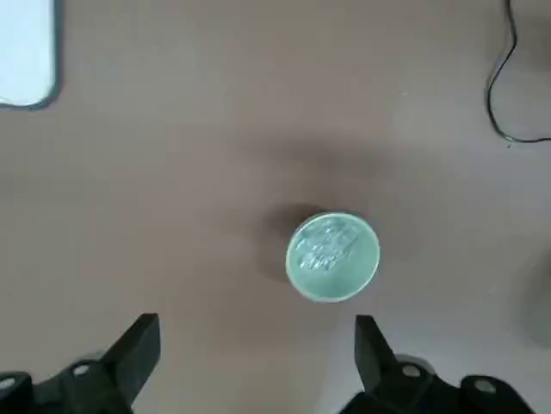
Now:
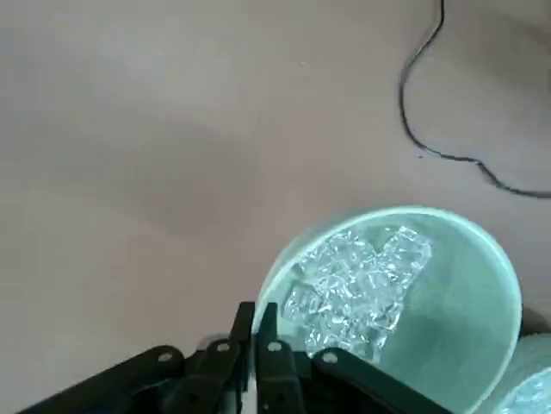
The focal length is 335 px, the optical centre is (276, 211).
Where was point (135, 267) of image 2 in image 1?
[298, 292]
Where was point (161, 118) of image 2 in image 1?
[303, 167]
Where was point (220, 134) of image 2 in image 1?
[353, 168]
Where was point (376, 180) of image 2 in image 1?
[478, 173]
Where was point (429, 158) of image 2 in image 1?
[516, 145]
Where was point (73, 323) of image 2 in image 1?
[251, 351]
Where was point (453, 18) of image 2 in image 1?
[521, 34]
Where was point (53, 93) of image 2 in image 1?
[210, 169]
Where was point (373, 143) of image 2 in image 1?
[472, 145]
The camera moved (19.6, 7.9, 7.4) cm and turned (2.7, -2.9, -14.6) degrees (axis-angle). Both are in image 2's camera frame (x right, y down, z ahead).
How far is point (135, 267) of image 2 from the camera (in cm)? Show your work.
Match in image 1: (298, 292)
Lens distortion: small
With the camera's turn undone = (298, 292) rotated by (-2.7, 2.9, 14.6) degrees = (292, 314)
Shift in x = 292 − 135 = 157 px
Pixels from centre = 292 − 276 = 16 px
Depth = (focal length × move right − pixels from centre × move ahead) / shift = (335 × 19.6 − 16 × 7.4) / 157 = (6566 − 118.4) / 157 = 6447.6 / 157 = 41.1 cm
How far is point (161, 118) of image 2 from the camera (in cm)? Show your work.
Match in image 1: (303, 167)
Lens distortion: small
With the camera's turn undone = (303, 167) rotated by (-2.7, 2.9, 14.6) degrees = (328, 193)
Shift in x = 328 − 161 = 167 px
Pixels from centre = 328 − 276 = 52 px
Depth = (focal length × move right − pixels from centre × move ahead) / shift = (335 × 19.6 − 52 × 7.4) / 167 = (6566 − 384.8) / 167 = 6181.2 / 167 = 37.0 cm
